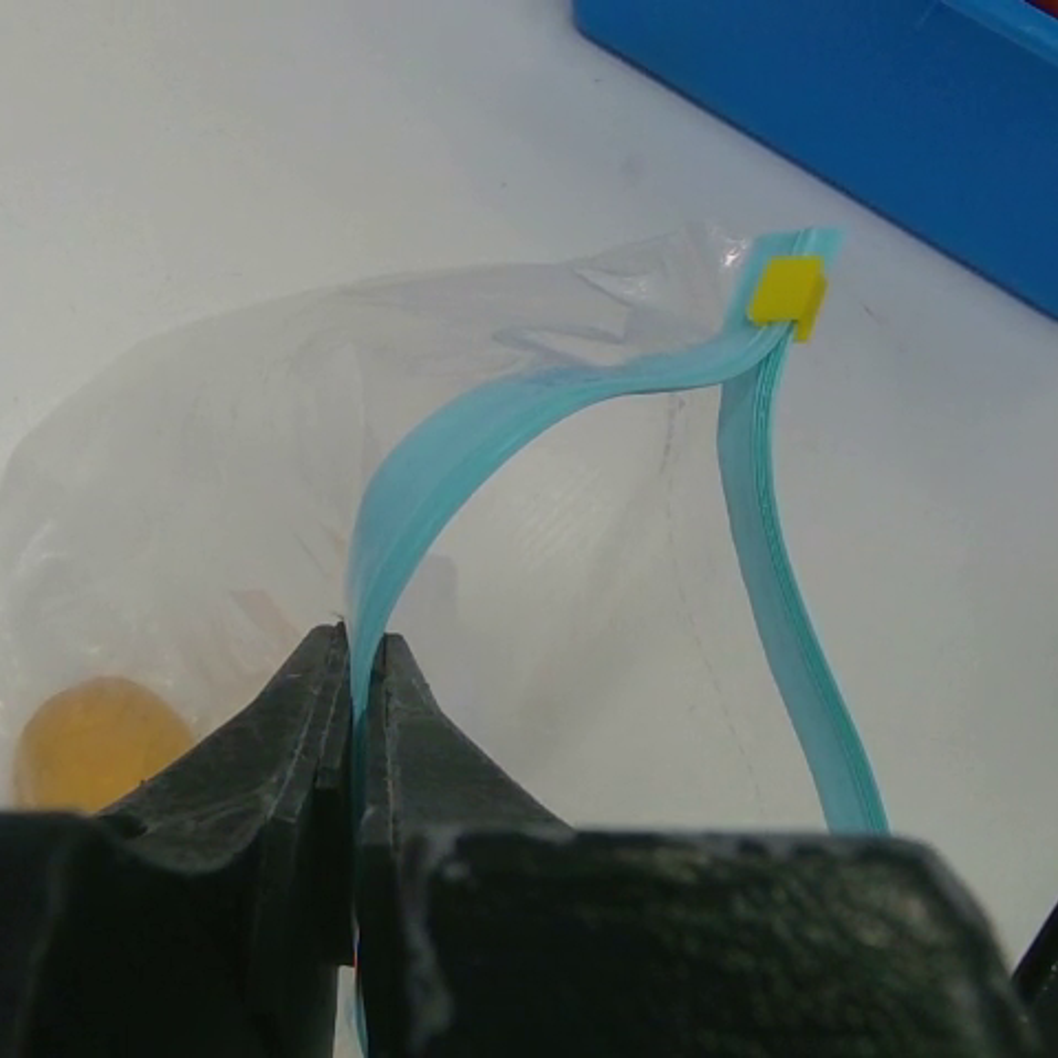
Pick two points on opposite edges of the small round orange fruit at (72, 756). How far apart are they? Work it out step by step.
Real span: about 5.5 cm
Edges: (15, 795), (160, 698)
Span in pixels = sqrt((160 - 15)^2 + (795 - 698)^2) = 174 px
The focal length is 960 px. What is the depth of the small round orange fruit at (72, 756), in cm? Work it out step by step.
Distance = focal length * real span / span in pixels = 960 * 5.5 / 174 = 30.3 cm
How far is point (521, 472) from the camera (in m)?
0.399
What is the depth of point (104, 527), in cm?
36.0
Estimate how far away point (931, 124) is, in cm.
44.4
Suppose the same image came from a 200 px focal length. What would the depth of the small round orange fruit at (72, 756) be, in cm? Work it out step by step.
Distance = focal length * real span / span in pixels = 200 * 5.5 / 174 = 6.3 cm
